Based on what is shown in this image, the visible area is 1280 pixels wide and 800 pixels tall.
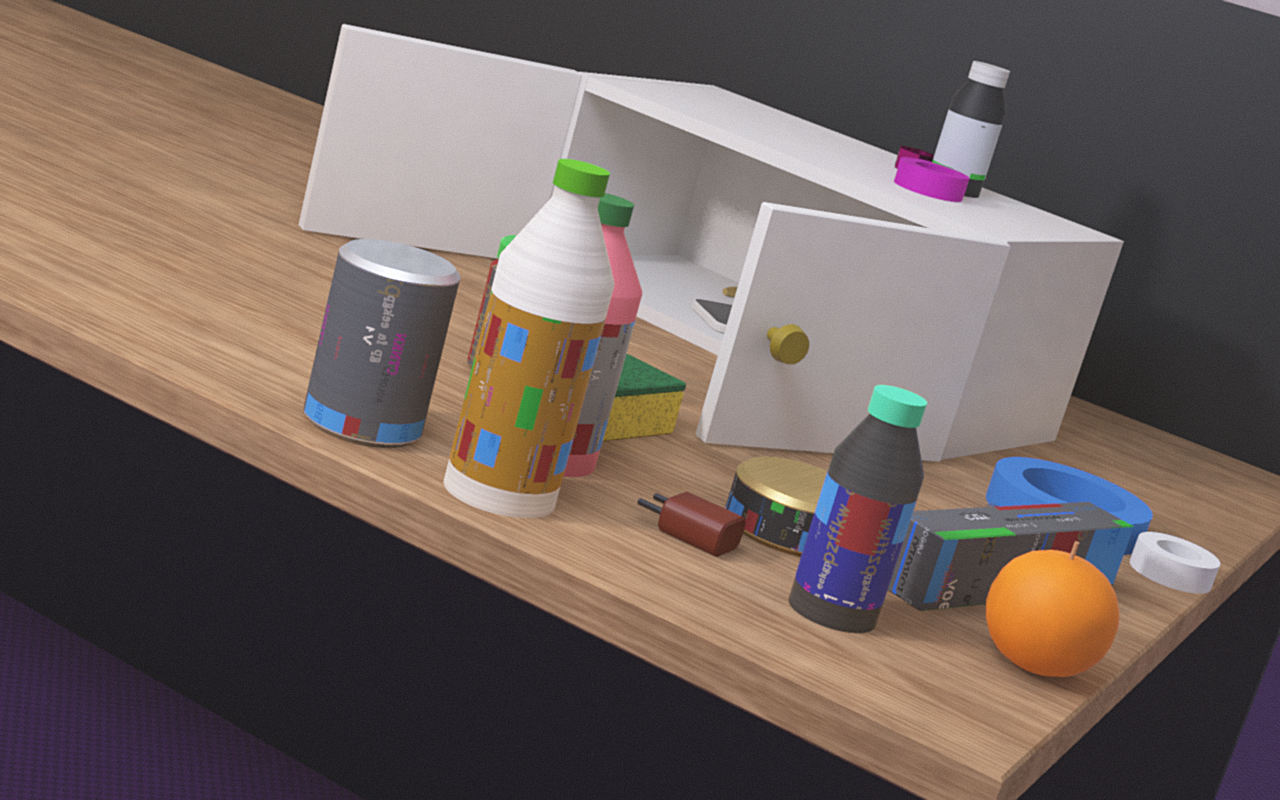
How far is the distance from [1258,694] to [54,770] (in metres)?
2.080

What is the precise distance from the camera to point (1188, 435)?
1.731 metres

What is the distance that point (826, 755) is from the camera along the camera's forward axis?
194.7 centimetres

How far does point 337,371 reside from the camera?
3.805ft

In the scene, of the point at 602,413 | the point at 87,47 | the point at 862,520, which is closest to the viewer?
the point at 862,520

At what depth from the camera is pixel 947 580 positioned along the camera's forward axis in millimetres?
1158

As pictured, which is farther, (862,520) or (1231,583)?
(1231,583)

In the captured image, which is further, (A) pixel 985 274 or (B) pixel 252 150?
(B) pixel 252 150

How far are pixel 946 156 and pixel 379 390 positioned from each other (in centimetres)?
59.9

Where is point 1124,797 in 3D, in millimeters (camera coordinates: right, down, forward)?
(445, 366, 1803)

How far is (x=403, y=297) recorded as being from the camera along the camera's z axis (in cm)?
114.2

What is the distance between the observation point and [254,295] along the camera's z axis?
1.405m

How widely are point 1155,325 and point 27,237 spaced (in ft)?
3.131

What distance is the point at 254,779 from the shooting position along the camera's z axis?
87.53 inches

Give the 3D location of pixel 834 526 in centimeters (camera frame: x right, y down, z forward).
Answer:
(10.7, 7.0, 108.0)

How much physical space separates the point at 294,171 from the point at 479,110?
0.855 ft

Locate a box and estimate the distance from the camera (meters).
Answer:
(989, 540), 1.170 meters

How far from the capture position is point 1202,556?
1343mm
